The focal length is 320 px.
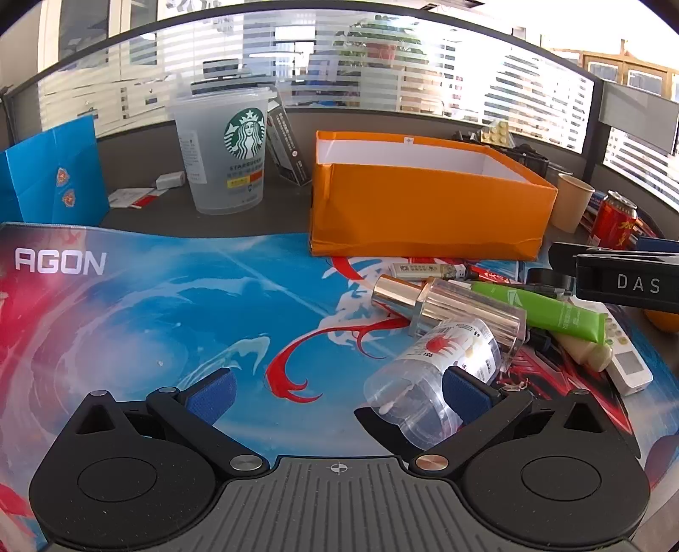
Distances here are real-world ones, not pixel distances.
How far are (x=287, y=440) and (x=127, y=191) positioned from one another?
2.043 ft

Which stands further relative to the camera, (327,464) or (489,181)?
(489,181)

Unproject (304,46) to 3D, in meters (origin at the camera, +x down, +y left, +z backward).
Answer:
(-0.438, 0.063, -0.436)

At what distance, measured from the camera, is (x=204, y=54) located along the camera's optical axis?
0.419 metres

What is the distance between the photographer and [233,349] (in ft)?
0.769

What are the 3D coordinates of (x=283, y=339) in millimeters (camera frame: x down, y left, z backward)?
(36, 45, -247)

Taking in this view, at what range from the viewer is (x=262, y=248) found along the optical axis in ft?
1.156

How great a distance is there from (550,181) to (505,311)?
49.9 cm

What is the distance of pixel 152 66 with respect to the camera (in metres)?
0.410

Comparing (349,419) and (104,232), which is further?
(104,232)

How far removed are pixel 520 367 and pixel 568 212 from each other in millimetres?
395

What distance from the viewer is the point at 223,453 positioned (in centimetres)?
6.2

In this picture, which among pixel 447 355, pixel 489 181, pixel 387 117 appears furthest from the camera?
pixel 387 117

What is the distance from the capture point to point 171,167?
54.3cm

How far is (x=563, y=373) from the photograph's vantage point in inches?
8.63

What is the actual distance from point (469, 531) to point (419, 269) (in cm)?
28.5

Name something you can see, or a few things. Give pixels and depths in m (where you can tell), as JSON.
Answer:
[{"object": "small vial", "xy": [429, 270]}, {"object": "white remote", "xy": [624, 365]}, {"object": "gold perfume bottle", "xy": [450, 310], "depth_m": 0.231}, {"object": "colourful desk mat", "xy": [170, 306], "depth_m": 0.269}, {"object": "green tube", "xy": [548, 308], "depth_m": 0.231}, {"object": "clear cotton-swab jar", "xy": [437, 370]}]

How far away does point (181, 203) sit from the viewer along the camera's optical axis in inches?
18.50
